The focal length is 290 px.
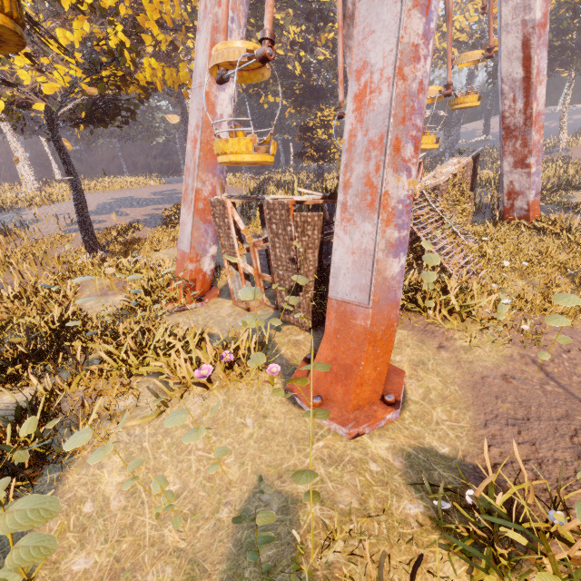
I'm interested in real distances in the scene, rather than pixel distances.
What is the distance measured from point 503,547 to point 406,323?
5606 mm

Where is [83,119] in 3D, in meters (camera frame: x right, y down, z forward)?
(-12.45, -10.32, 17.52)

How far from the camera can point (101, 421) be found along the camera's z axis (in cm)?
641

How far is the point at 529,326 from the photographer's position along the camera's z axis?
7.46 metres

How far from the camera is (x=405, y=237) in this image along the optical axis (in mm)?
5801

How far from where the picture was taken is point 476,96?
16.5 meters

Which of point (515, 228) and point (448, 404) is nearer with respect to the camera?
point (448, 404)

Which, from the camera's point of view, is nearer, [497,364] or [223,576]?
[223,576]

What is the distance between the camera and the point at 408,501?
14.5 ft

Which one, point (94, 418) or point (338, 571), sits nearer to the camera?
point (338, 571)

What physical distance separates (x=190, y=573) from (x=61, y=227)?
1056 inches

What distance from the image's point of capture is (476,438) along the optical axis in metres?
5.46

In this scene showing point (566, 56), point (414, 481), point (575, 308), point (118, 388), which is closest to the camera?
point (414, 481)

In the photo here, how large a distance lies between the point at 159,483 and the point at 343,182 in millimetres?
6187

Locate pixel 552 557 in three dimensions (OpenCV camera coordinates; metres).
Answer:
(2.78, 2.84, 3.09)

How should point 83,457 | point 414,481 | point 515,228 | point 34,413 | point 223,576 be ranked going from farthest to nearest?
point 515,228
point 34,413
point 83,457
point 414,481
point 223,576

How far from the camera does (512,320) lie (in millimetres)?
7594

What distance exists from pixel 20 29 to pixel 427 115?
59.4m

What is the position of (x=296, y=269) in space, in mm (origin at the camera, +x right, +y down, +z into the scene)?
(160, -579, 7883)

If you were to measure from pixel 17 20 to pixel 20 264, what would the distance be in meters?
15.8

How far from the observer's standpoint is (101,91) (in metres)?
13.6

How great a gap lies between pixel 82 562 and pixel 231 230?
810 cm

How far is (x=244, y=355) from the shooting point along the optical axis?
7543 millimetres
